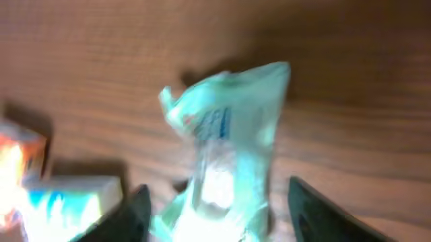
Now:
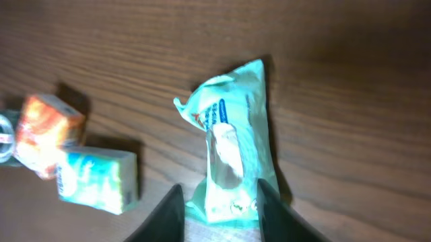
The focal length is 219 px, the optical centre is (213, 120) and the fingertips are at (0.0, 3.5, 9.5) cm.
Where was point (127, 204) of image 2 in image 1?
out of view
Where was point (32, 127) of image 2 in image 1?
out of view
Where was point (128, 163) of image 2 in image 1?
[110, 191]
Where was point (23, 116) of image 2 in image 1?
out of view
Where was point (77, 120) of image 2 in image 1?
[36, 145]
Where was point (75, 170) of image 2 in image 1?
[42, 213]
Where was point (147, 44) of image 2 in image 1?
[115, 38]
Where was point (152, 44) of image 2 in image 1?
[121, 37]
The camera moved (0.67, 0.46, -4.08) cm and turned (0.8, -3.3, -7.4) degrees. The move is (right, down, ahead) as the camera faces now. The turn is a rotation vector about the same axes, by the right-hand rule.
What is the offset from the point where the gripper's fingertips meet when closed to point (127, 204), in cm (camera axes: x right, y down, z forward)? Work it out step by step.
In image 1: out of view, so can't triangulate
Estimated depth: about 20.3 cm
Right of the camera = (x - centre x) * depth / focal length = (127 - 213) * 20.3 / 219 = -8.0 cm
Down from the camera = (y - centre y) * depth / focal length = (204 - 120) * 20.3 / 219 = 7.8 cm
Offset = (right, down, depth) - fingertips = (-8.0, 7.8, 20.3) - (0.0, 3.5, 9.5) = (-8.0, 4.3, 10.8) cm
Between the fingers? no
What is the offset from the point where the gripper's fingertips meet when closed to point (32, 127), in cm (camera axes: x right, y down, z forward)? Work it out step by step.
In image 1: out of view, so can't triangulate
Estimated depth: about 21.5 cm
Right of the camera: about -18.0 cm
Down from the camera: about 0.7 cm
Offset = (right, down, depth) - fingertips = (-18.0, 0.7, 21.5) - (0.0, 3.5, 9.5) = (-18.0, -2.8, 12.0) cm
Between the fingers? no
